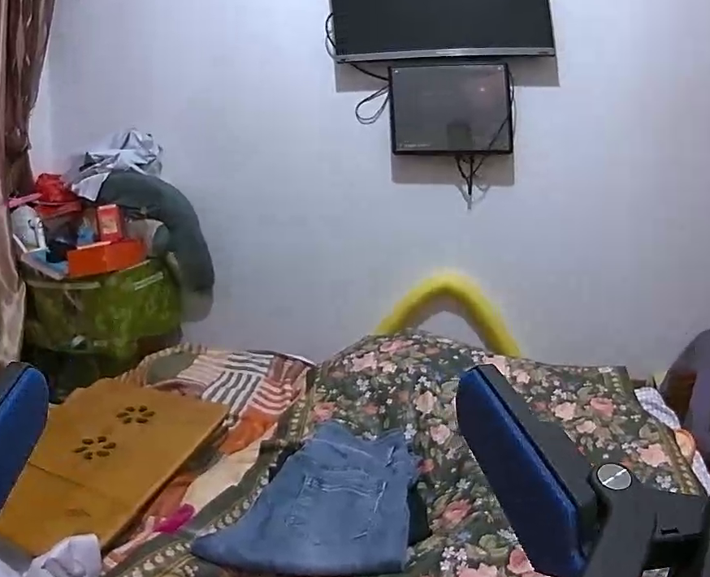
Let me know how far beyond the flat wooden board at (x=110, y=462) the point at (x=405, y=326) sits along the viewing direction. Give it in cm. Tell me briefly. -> by 101.6 centimetres
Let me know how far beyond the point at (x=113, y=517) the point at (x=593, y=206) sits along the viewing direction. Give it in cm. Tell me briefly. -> by 91.9 centimetres
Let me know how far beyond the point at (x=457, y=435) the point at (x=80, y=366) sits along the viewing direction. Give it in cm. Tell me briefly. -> by 90.8 centimetres
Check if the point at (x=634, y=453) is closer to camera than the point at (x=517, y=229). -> Yes
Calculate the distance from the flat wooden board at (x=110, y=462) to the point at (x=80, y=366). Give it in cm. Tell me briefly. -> About 114.2 centimetres.
